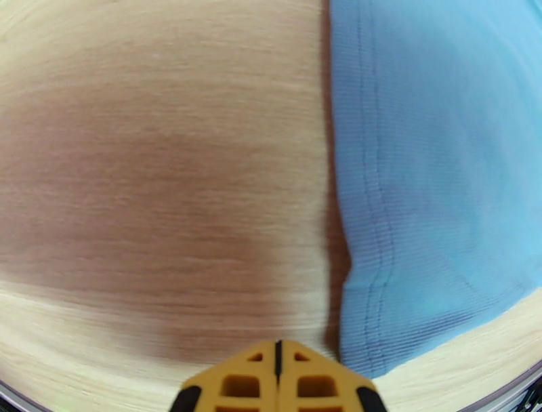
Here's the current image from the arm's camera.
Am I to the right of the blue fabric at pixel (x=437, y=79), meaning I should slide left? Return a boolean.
false
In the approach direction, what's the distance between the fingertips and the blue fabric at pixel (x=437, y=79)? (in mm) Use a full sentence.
For the fingertips to be even with the blue fabric at pixel (x=437, y=79), the arm must advance 57 millimetres.
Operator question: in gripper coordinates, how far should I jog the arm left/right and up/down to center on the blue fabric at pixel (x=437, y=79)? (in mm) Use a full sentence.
The alignment correction needed for the blue fabric at pixel (x=437, y=79) in the end effector's frame is 70 millimetres to the right and 91 millimetres up.
